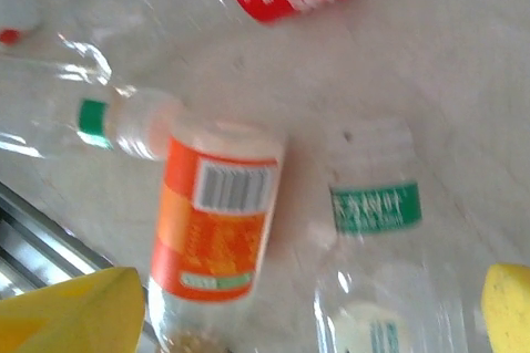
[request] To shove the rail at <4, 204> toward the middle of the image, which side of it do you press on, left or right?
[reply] left
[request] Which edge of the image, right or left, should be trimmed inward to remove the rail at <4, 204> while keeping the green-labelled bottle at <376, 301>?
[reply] left
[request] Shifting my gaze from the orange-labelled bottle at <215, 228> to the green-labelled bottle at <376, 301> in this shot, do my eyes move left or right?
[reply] right
